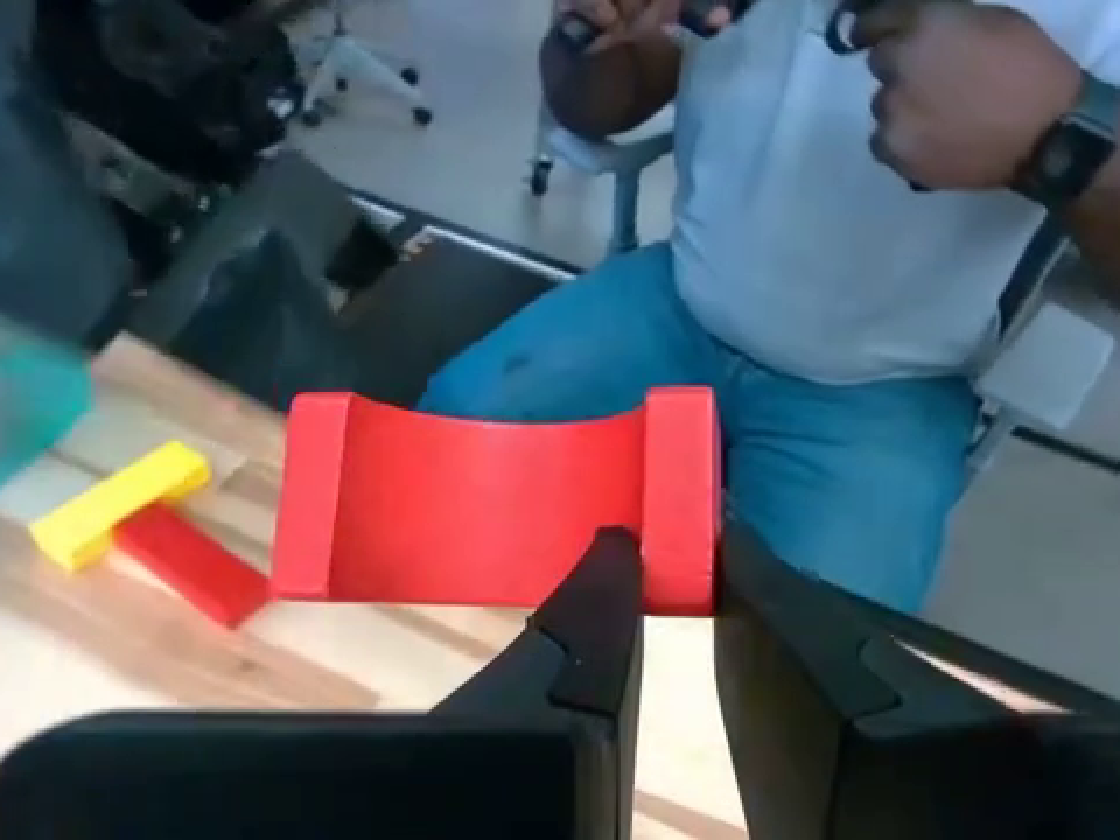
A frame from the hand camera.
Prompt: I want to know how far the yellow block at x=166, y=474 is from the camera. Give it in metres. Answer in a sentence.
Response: The camera is separated from the yellow block at x=166, y=474 by 0.379 metres.

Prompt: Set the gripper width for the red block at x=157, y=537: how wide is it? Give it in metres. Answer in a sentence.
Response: The red block at x=157, y=537 has a width of 0.026 metres.

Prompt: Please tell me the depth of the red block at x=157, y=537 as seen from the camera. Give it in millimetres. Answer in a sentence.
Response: The estimated depth of the red block at x=157, y=537 from the camera is 353 millimetres.

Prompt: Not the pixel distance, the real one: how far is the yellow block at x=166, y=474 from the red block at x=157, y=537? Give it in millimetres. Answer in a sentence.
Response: A string stretched from the yellow block at x=166, y=474 to the red block at x=157, y=537 would measure 39 millimetres.

